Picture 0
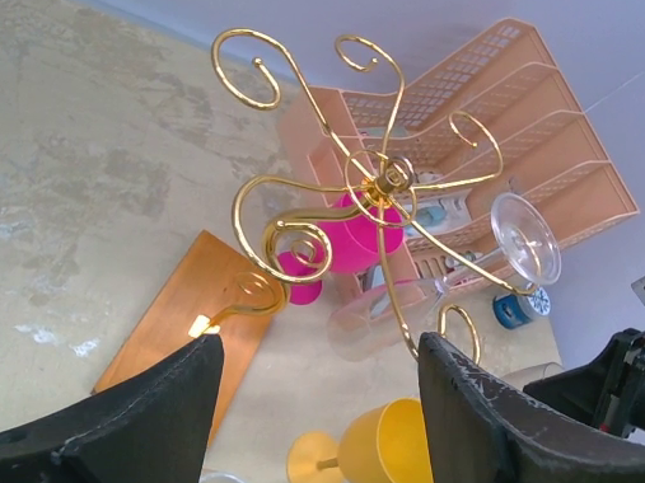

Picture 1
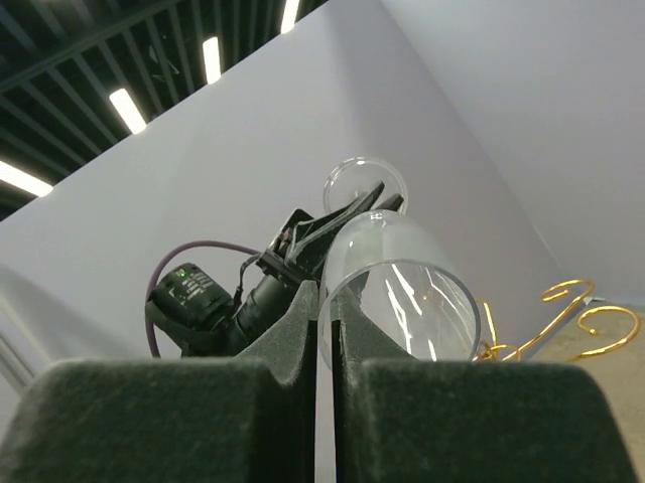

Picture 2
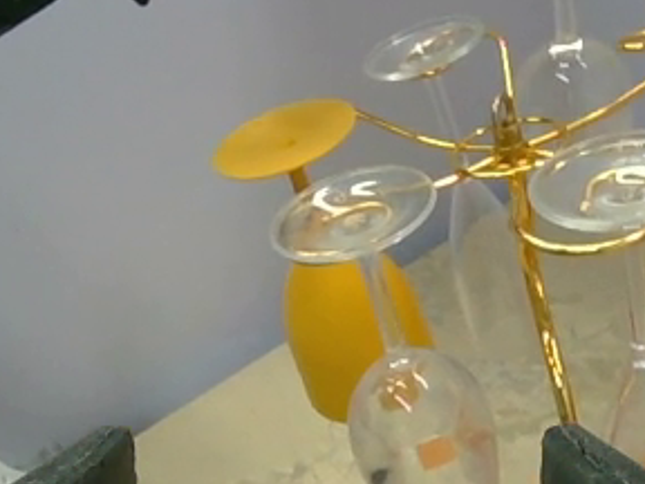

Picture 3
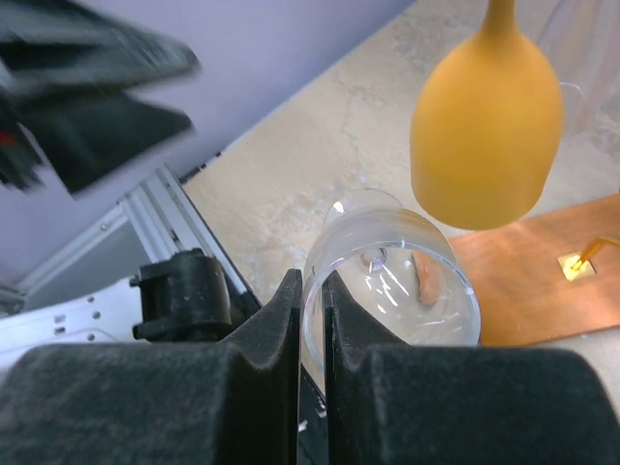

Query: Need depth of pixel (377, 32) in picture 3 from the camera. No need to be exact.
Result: I'd estimate 60 cm.
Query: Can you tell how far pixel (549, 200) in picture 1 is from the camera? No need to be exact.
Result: I'd say 86 cm.
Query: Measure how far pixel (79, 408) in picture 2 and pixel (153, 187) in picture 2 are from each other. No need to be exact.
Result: 24 cm or so.
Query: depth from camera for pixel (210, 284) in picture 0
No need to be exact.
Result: Roughly 55 cm.
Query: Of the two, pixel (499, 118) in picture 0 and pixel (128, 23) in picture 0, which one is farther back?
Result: The farther one is pixel (499, 118) in picture 0.
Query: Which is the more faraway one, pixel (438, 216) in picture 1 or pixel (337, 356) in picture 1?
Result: The more distant is pixel (438, 216) in picture 1.
